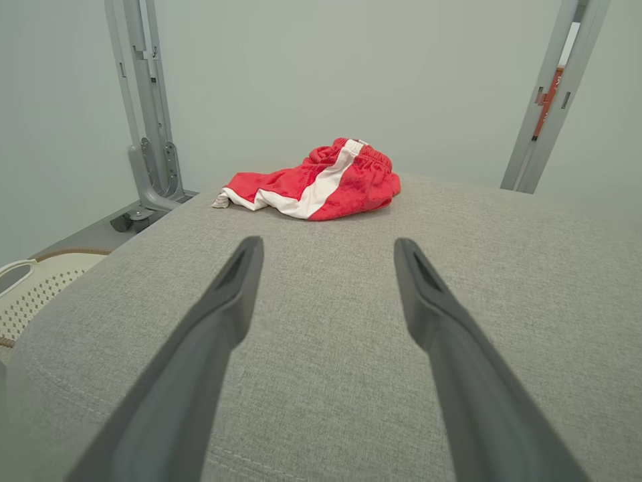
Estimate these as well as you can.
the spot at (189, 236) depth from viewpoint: 36 centimeters.
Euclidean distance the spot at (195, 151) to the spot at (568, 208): 99 centimeters.
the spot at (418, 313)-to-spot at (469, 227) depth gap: 30 centimeters.
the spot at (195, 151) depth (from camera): 105 centimeters.
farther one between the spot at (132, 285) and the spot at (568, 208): The spot at (568, 208).
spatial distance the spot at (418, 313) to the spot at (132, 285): 29 centimeters.
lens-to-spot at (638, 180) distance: 71 centimeters.
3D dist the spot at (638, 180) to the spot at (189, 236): 94 centimeters.
